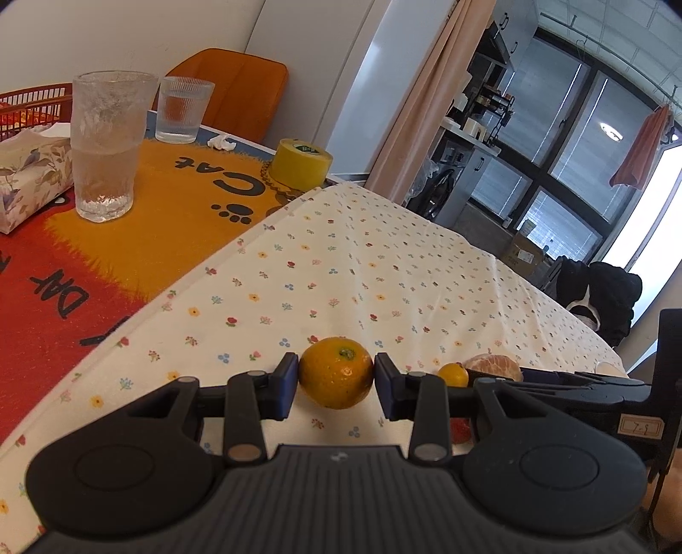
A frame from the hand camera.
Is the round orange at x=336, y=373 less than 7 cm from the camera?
no
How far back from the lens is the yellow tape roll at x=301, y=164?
39.3 cm
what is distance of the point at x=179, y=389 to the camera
8.6 cm
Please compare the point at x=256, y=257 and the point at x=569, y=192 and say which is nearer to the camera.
the point at x=256, y=257
